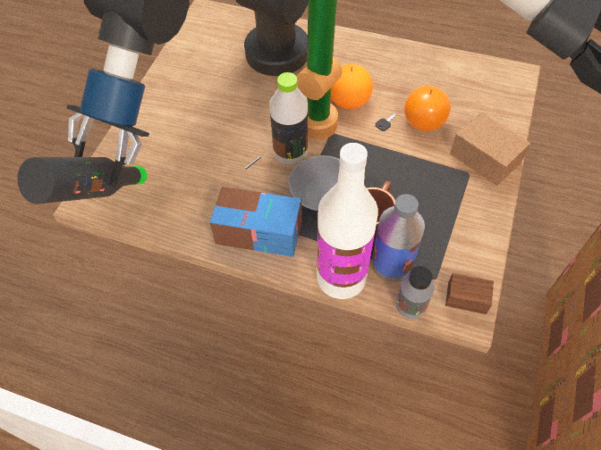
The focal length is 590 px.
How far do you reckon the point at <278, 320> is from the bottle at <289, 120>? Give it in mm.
952

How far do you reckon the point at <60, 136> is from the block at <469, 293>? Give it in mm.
1797

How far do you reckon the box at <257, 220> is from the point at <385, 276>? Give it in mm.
212

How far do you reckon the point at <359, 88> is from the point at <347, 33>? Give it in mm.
227

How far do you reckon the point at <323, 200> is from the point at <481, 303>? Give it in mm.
289

